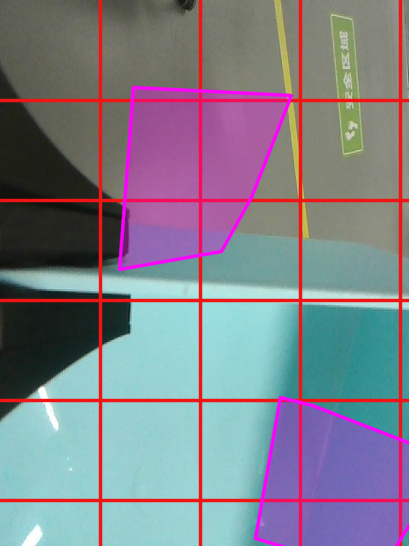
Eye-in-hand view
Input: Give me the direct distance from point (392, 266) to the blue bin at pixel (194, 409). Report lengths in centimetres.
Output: 12.5 centimetres
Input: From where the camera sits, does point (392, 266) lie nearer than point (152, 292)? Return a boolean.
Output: false
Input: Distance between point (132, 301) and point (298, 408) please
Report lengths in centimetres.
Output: 11.0 centimetres
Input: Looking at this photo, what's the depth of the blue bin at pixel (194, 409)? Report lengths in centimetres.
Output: 22.5 centimetres
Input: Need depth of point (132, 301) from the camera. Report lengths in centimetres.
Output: 22.2 centimetres
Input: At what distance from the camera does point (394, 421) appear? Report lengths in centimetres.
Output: 23.9 centimetres
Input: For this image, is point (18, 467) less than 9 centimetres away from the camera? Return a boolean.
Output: false
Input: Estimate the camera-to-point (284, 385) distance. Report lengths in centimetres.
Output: 22.7 centimetres
